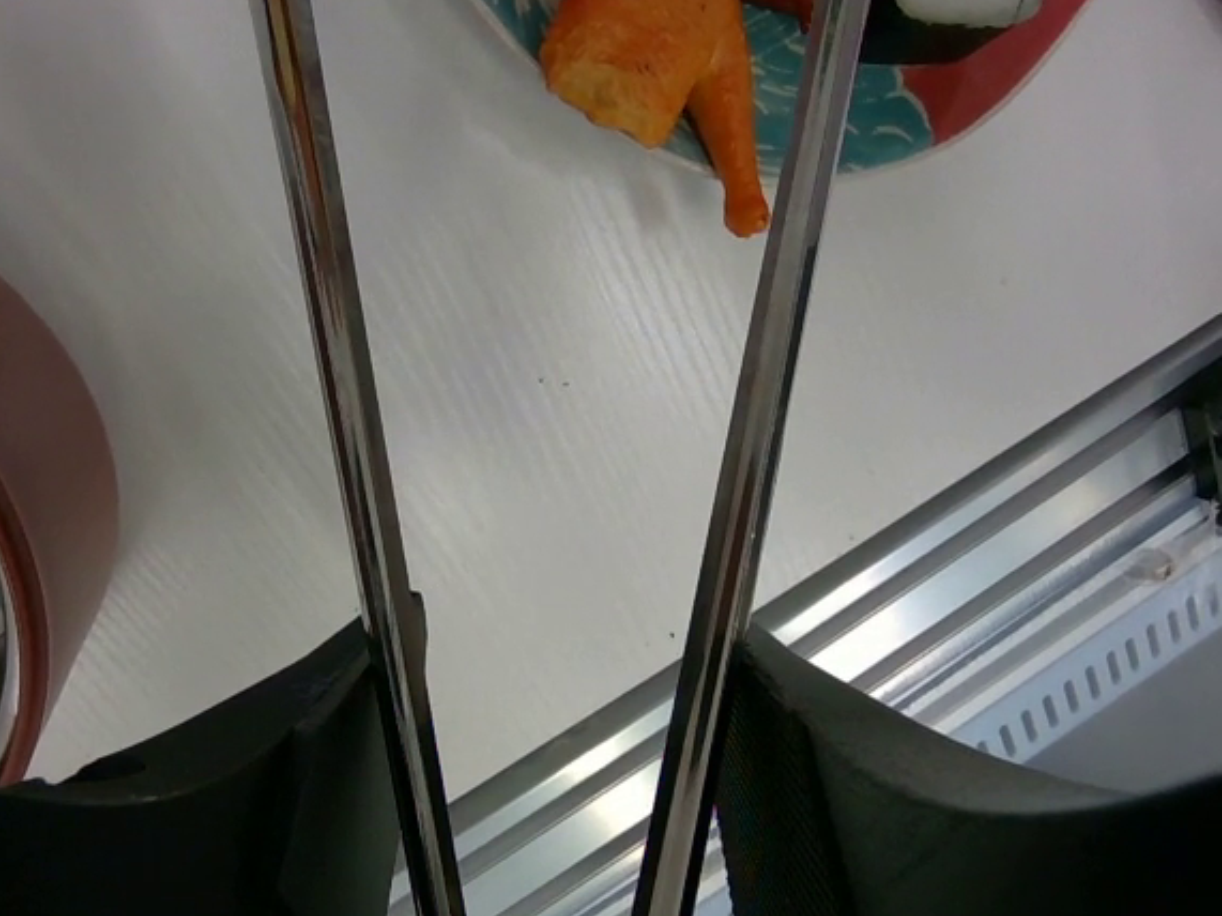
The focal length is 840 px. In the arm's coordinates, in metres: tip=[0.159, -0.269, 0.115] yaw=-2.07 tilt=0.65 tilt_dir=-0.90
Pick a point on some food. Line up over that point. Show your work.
Food: at (630, 54)
Where the gripper would land: (455, 476)
Gap right in the image: about 0.034 m
Gap up in the image: about 0.104 m
Image right, in the arm's axes = (cos(yaw), sin(yaw)) = (cos(-2.07), sin(-2.07)) = (-0.479, -0.878)
Image up, in the arm's axes = (-sin(yaw), cos(yaw)) = (0.878, -0.479)
Move = gap right * image right + gap up * image up = 0.034 * (-0.479, -0.878) + 0.104 * (0.878, -0.479) = (0.075, -0.080) m
Goal = tip + move = (0.159, -0.269) + (0.075, -0.080) = (0.234, -0.349) m
Length of the move = sqrt(0.075^2 + (-0.080)^2) = 0.110 m
Lined up already (within 0.02 m)? 0.110 >= 0.02, so no
